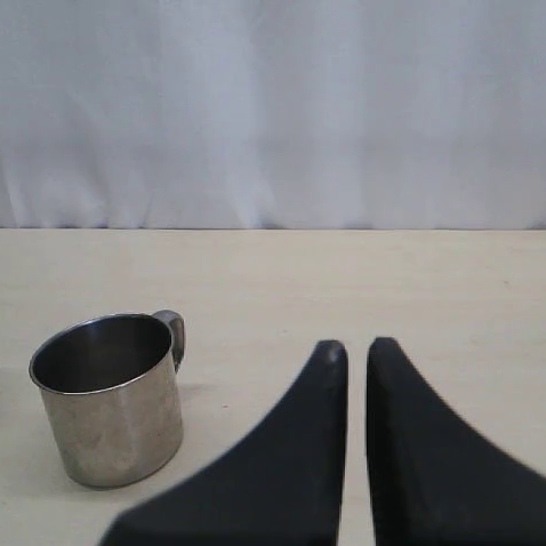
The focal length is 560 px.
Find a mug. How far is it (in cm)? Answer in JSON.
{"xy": [104, 374], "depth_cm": 40.2}
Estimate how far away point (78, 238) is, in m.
0.701
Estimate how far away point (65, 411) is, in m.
0.329
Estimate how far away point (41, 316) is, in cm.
54.0
